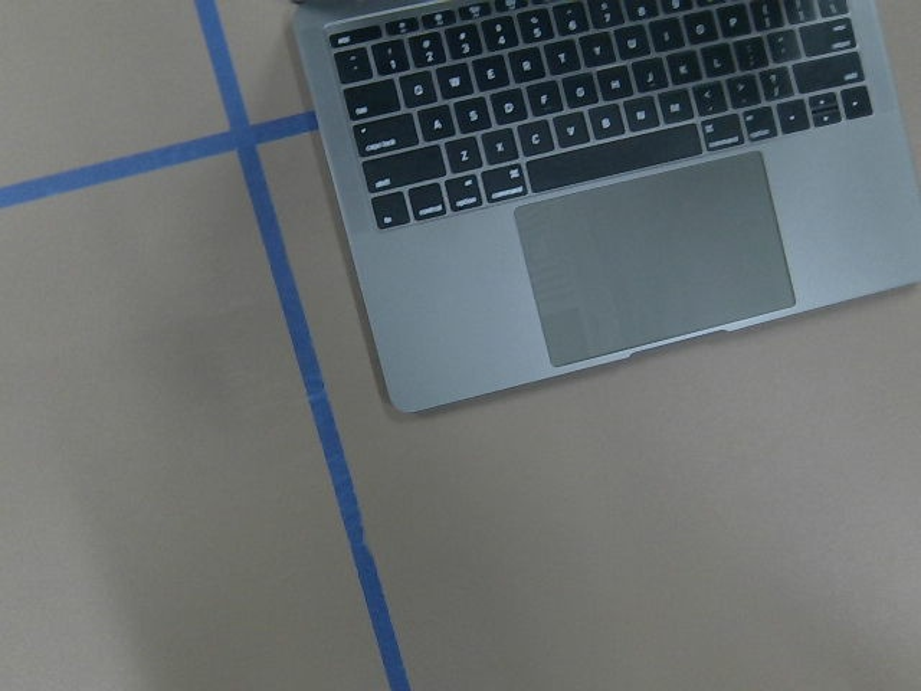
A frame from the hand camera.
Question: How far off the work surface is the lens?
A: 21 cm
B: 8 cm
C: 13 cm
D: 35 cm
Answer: D: 35 cm

